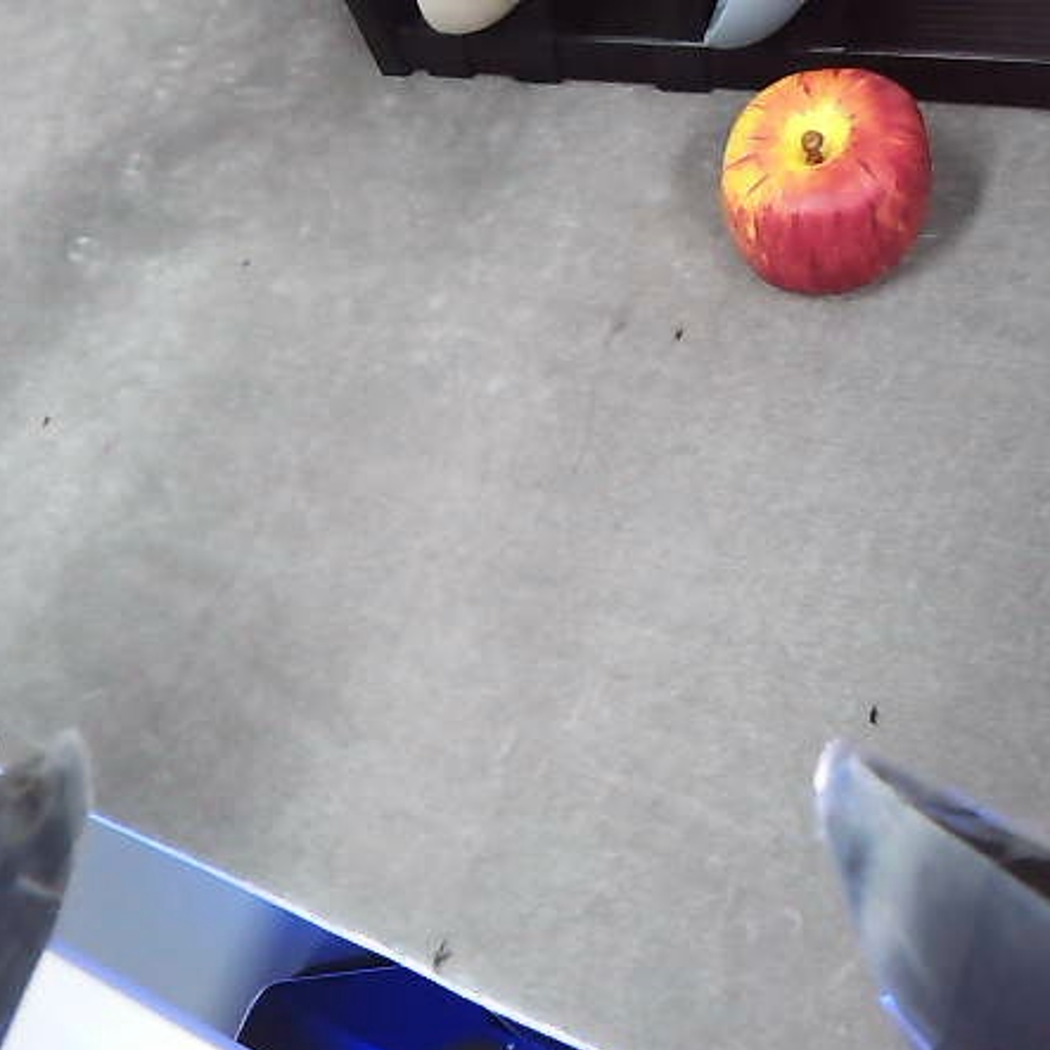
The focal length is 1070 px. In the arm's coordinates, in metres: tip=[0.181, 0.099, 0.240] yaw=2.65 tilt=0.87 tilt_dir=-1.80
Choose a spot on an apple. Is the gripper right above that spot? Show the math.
Apple: at (823, 148)
Going straight down, the gripper lands at: (671, 968)
Offset right in the picture ≈ 0.079 m
Offset up in the picture ≈ 0.249 m
Picture right, in the arm's axes = (cos(yaw), sin(yaw)) = (cos(2.65), sin(2.65)) = (-0.882, 0.472)
Picture up, in the arm's axes = (-sin(yaw), cos(yaw)) = (-0.472, -0.882)
Move = offset right × picture right + offset up × picture up = 0.079 × (-0.882, 0.472) + 0.249 × (-0.472, -0.882) = (-0.187, -0.182) m
Target = tip + move = (0.181, 0.099) + (-0.187, -0.182) = (-0.006, -0.083) m
Length of the move = √((-0.187)² + (-0.182)²) = 0.261 m
Lined up (within 0.02 m)? 0.261 ≥ 0.02, so no
